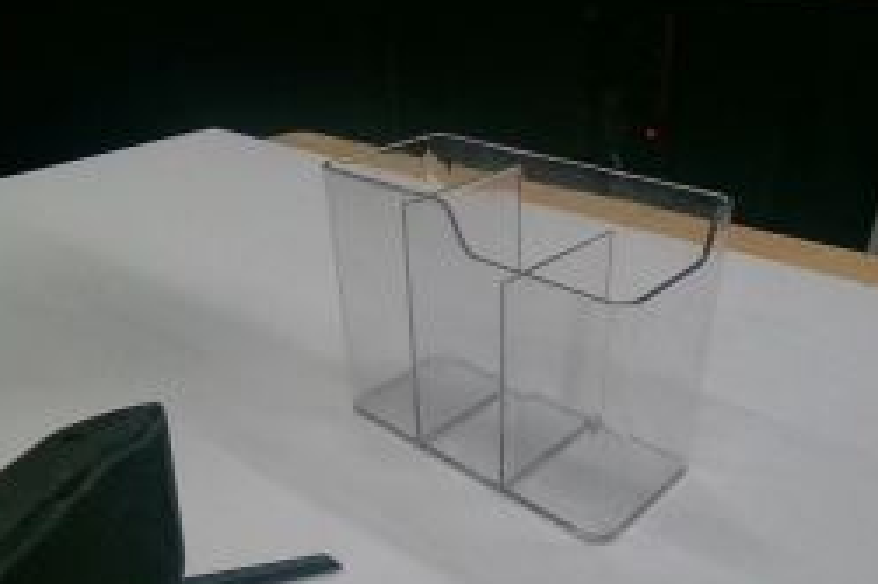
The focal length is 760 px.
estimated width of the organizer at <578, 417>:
13.2 centimetres
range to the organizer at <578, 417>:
22.7 centimetres
